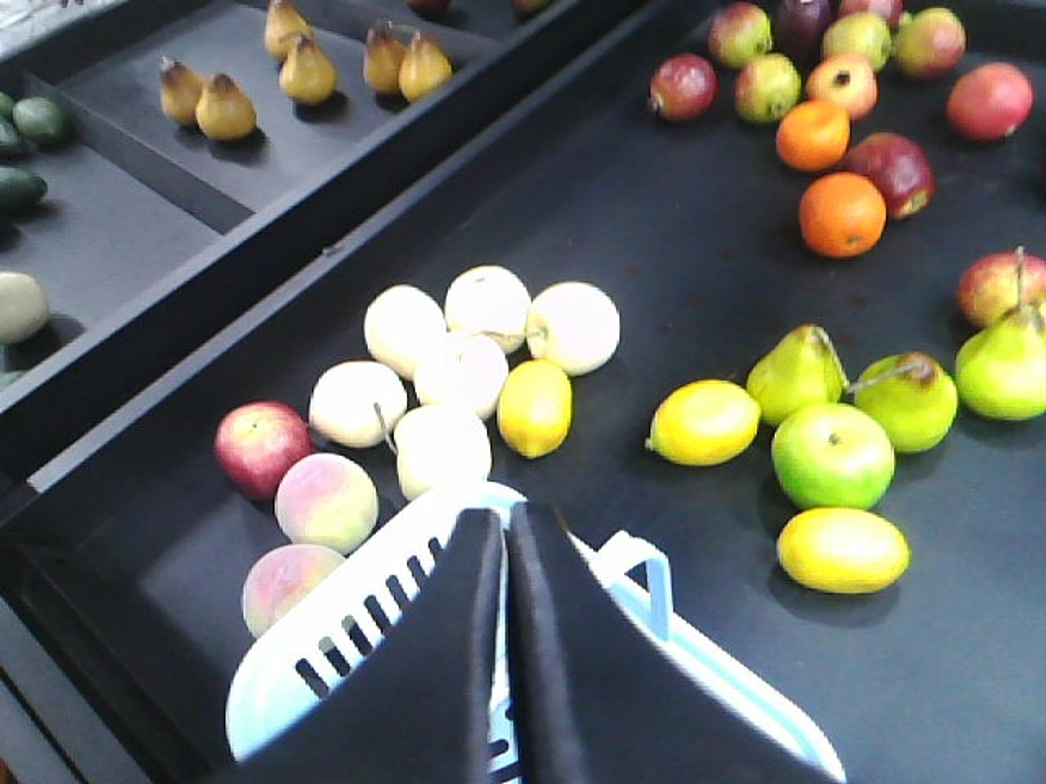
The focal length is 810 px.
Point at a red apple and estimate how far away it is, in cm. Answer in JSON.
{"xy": [262, 446], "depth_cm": 64.8}
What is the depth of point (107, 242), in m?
0.984
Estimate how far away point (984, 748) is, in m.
0.489
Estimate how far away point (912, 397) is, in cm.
58.9
